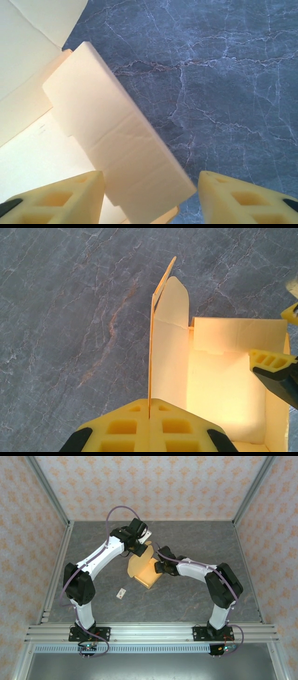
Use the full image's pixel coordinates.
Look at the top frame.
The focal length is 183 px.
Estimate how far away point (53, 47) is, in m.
0.101
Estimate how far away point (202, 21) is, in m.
0.141
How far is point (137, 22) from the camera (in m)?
0.145
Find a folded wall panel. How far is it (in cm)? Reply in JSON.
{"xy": [116, 140], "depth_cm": 9.1}
